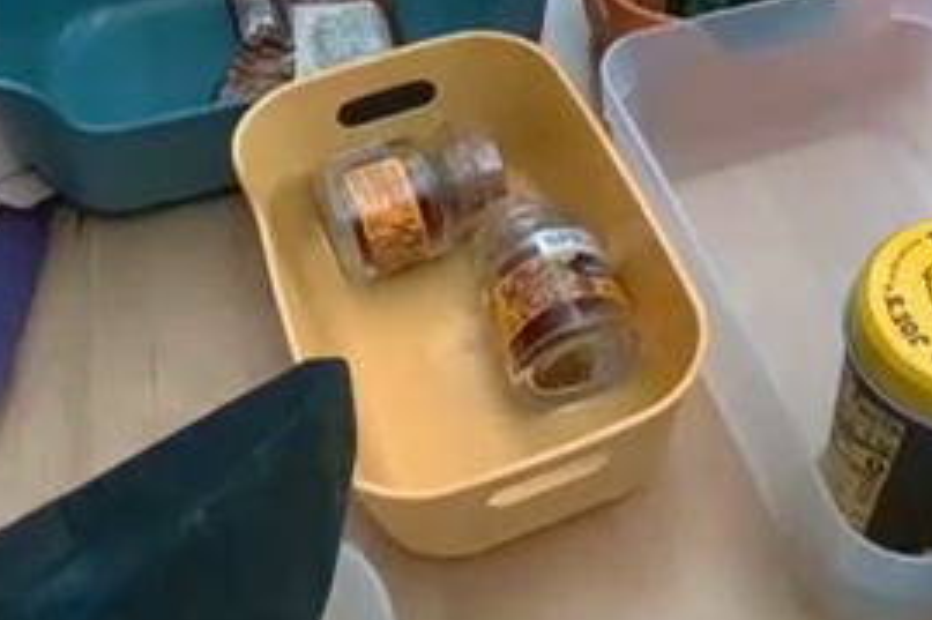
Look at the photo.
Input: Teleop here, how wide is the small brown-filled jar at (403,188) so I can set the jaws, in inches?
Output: 1.6 in, roughly.
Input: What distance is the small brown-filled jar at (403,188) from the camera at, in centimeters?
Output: It's about 35.9 cm away.
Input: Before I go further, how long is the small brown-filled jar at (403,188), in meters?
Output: 0.058 m or so.
